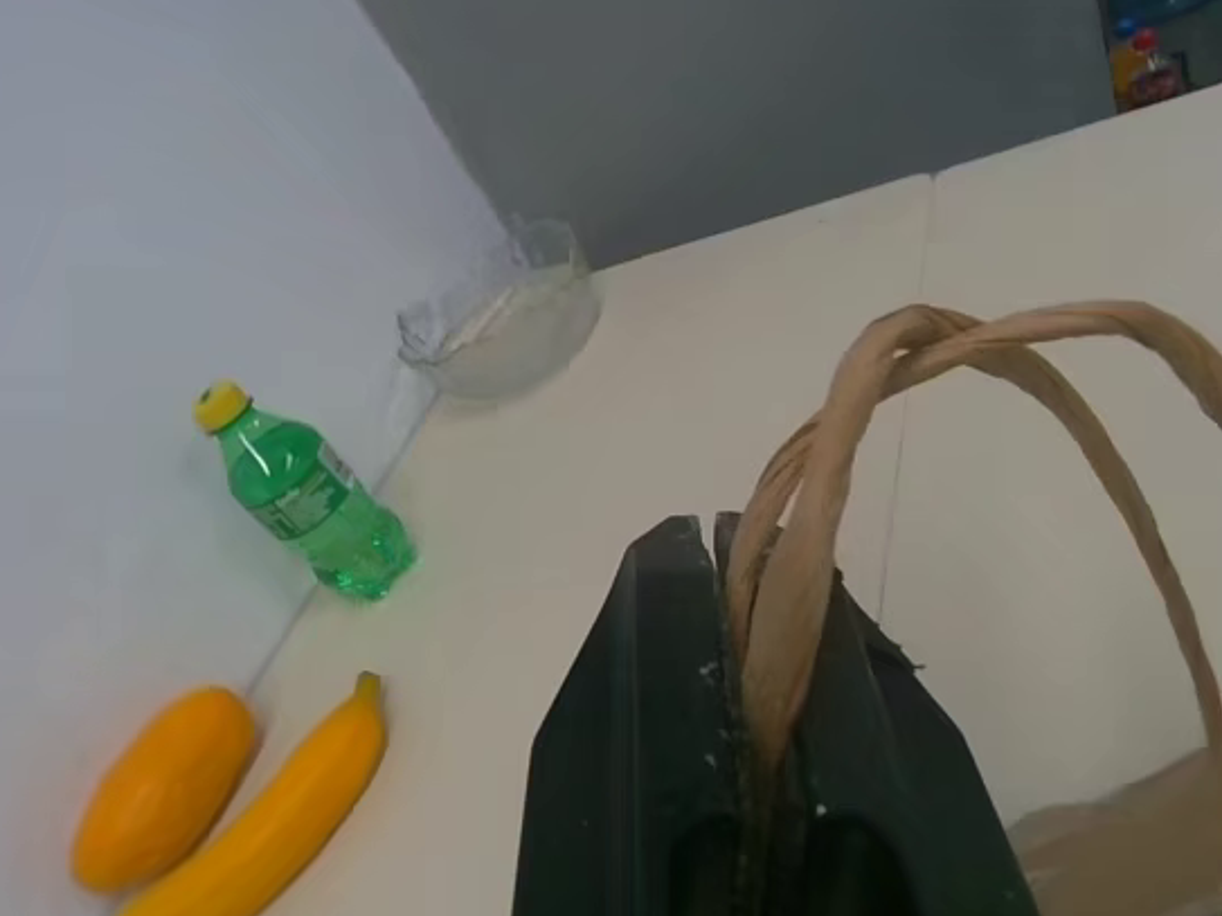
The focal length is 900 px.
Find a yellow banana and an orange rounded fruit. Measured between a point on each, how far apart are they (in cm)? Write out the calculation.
Yellow banana: pixel (250, 833), depth: about 41.1 cm
Orange rounded fruit: pixel (158, 788), depth: about 44.9 cm
Offset in the image plane: about 6.4 cm
Depth offset = 44.9 - 41.1 = 3.8 cm
Distance = sqrt(offset in the image plane^2 + depth offset^2) = sqrt(6.4^2 + 3.8^2) = 7.4 cm
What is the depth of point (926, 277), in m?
0.515
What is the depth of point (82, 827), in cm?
45.1
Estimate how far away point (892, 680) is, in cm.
6.7
